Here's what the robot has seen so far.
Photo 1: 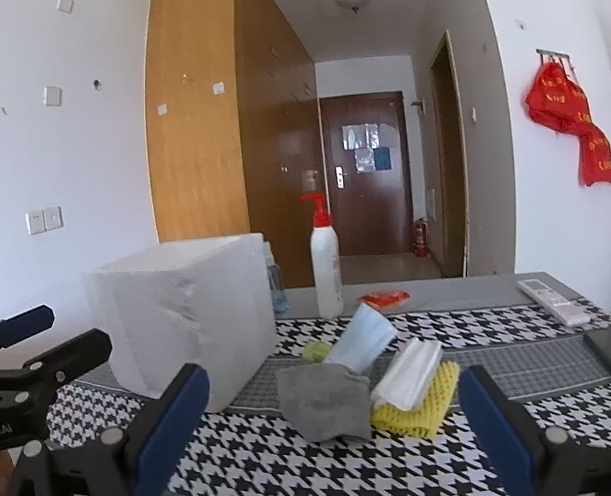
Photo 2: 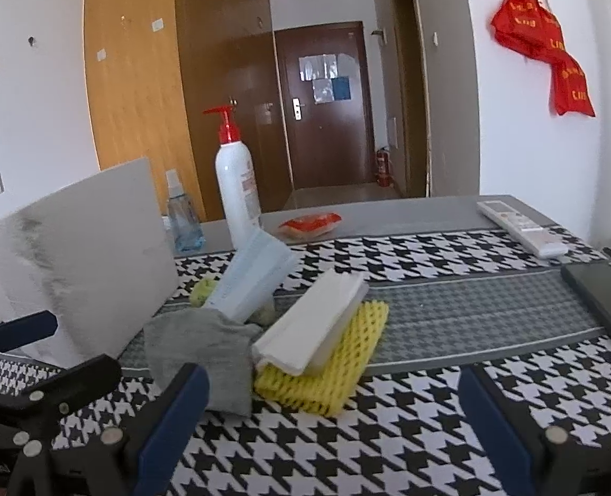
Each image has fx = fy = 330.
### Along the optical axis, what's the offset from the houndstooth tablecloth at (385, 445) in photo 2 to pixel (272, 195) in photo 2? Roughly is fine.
Approx. 282 cm

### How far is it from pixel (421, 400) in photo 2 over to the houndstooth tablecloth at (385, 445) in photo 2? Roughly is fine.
Approx. 4 cm

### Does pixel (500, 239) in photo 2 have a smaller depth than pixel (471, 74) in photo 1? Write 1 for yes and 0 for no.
1

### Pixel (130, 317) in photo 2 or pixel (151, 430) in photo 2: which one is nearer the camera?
Pixel (151, 430) in photo 2

